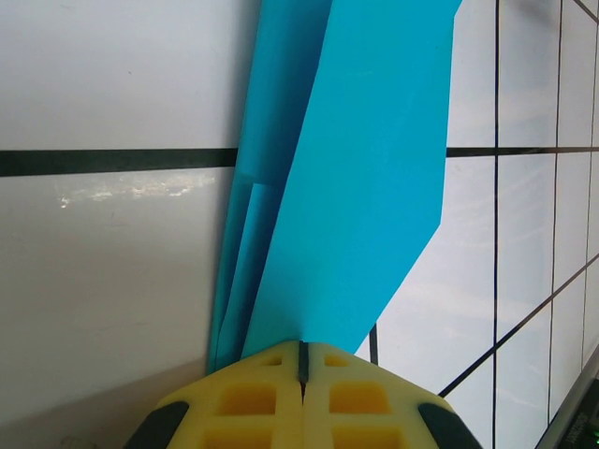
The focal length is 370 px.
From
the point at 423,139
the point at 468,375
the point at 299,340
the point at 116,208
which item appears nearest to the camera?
the point at 116,208

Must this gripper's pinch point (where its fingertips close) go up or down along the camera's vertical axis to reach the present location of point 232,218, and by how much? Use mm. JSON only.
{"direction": "up", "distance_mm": 36}

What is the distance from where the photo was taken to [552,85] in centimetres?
22.8

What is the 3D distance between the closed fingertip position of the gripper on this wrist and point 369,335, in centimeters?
3.3

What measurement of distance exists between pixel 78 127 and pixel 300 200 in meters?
0.047

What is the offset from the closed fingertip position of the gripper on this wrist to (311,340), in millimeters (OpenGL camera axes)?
(2, 4, -3)

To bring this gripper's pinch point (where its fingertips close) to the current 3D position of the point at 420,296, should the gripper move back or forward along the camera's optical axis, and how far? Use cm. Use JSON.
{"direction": "forward", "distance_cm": 4.4}

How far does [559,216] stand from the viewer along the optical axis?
255 millimetres

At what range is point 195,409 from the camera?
0.203ft

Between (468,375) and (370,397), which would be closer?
(370,397)

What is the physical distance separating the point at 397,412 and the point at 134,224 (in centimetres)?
5.7

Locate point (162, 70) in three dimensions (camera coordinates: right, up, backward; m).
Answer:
(-0.026, 0.030, -0.070)

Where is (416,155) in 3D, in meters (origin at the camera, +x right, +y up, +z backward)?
(0.036, 0.022, -0.112)

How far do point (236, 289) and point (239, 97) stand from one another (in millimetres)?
43

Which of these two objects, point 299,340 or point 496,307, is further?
point 496,307

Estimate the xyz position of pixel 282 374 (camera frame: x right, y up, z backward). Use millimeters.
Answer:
(-3, -30, -74)

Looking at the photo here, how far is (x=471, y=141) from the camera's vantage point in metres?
0.158

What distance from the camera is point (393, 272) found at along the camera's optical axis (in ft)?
0.374

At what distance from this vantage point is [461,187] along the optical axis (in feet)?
0.507

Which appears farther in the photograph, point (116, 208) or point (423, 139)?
point (423, 139)

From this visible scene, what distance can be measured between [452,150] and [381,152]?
0.215ft

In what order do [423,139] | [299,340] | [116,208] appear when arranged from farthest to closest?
[423,139], [299,340], [116,208]

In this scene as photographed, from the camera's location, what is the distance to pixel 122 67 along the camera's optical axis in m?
0.066

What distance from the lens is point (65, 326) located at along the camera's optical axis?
62 mm

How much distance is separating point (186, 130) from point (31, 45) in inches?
1.07

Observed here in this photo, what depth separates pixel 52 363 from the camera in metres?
0.061

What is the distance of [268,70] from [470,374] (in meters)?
0.163
